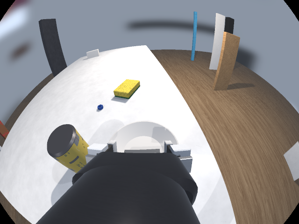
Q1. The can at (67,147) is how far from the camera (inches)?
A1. The depth is 5.2 inches.

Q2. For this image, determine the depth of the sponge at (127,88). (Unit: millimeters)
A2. I'd say 401 millimeters.

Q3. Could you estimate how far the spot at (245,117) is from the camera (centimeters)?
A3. The spot at (245,117) sits about 107.5 centimeters away.

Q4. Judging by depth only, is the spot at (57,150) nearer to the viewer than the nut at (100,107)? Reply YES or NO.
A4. YES.

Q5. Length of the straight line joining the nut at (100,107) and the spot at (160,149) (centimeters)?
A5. My estimate is 26.7 centimeters.

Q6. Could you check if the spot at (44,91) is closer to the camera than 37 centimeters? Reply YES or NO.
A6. NO.

